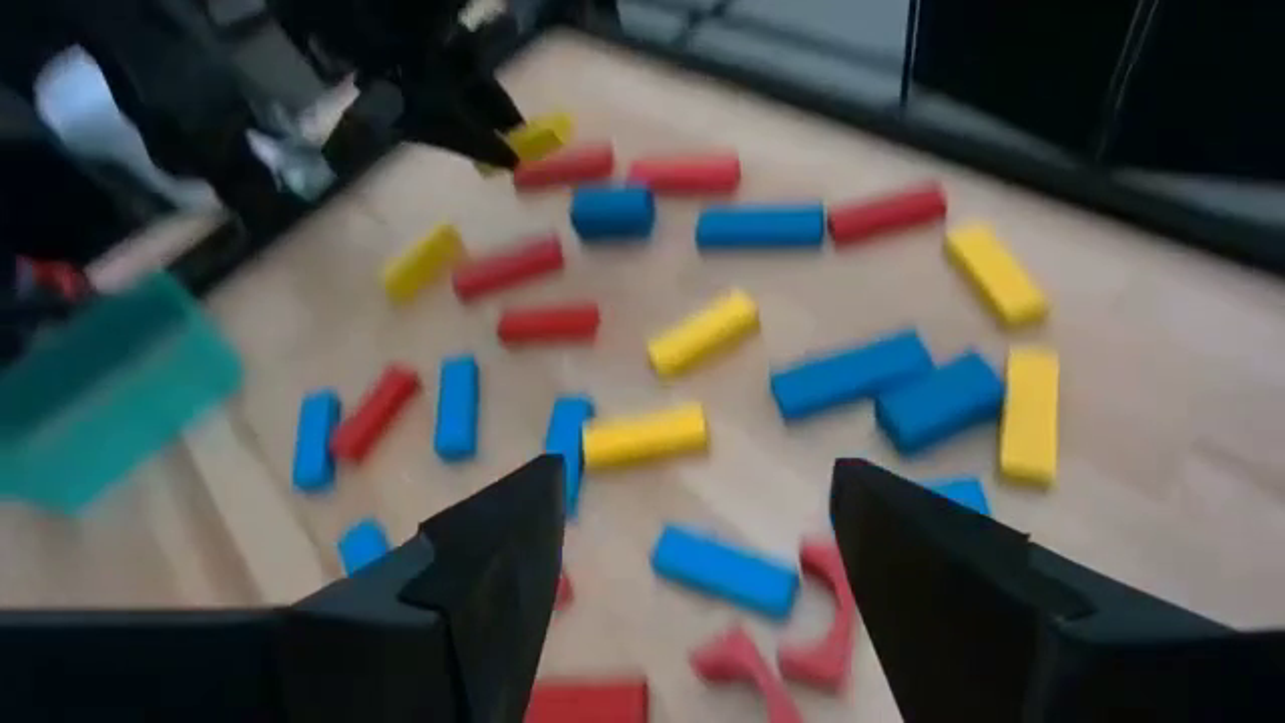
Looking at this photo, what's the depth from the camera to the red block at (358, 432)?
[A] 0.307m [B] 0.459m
B

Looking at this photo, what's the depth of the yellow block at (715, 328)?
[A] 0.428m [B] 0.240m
A

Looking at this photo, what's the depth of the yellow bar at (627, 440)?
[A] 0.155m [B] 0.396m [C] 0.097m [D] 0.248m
B

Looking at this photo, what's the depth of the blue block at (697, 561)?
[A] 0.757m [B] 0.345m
B

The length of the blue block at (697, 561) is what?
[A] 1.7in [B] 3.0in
B

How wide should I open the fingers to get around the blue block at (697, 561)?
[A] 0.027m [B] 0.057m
A

